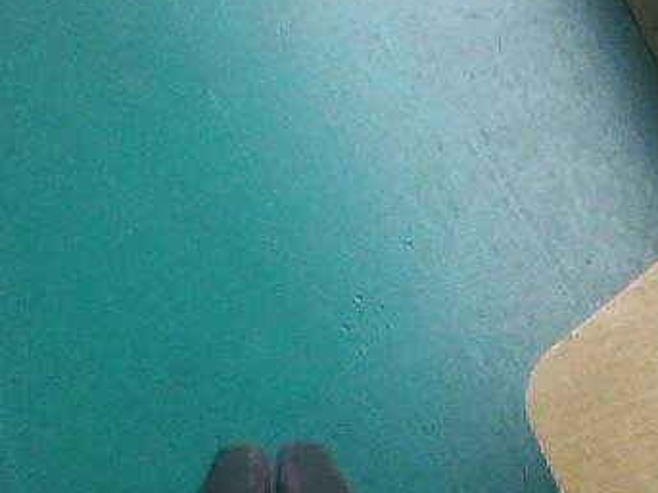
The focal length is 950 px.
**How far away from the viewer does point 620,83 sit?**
370 mm.

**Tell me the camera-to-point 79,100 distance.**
437 mm.

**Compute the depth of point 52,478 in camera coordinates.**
396 mm.

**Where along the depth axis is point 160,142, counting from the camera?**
420 mm.

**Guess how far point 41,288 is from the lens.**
419 mm.

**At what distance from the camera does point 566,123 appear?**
372 mm.

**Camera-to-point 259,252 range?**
394 mm.

